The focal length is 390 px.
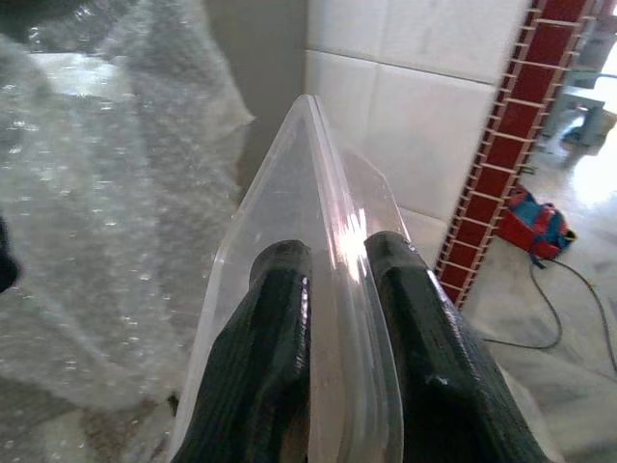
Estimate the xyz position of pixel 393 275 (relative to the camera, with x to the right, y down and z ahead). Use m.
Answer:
(0.018, 0.010, 0.079)

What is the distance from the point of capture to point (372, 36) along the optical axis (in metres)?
0.527

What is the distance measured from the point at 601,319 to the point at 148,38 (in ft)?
4.147

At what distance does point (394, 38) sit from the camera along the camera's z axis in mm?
515

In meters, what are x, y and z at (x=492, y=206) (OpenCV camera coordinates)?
(0.276, -0.029, 0.575)

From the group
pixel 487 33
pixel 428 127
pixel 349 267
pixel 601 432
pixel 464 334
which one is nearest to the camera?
pixel 464 334

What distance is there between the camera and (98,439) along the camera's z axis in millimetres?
262

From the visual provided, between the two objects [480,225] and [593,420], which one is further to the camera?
[593,420]

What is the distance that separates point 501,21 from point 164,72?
40.2cm

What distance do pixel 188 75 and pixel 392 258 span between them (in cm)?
24.0

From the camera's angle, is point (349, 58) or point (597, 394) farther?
point (597, 394)

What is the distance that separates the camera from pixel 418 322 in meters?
0.065

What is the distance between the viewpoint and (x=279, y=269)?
78mm

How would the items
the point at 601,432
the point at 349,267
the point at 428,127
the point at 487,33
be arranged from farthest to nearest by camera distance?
the point at 601,432 → the point at 428,127 → the point at 487,33 → the point at 349,267

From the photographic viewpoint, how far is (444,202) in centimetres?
59.9

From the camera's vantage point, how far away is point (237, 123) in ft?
1.050

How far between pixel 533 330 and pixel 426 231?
596 mm

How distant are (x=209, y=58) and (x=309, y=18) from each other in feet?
1.047

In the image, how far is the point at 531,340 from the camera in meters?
0.977

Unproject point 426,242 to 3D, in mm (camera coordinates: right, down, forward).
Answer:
(200, 28, 651)

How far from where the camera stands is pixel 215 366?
2.51 inches

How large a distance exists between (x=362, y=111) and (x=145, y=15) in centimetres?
39.1

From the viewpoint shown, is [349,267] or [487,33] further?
[487,33]
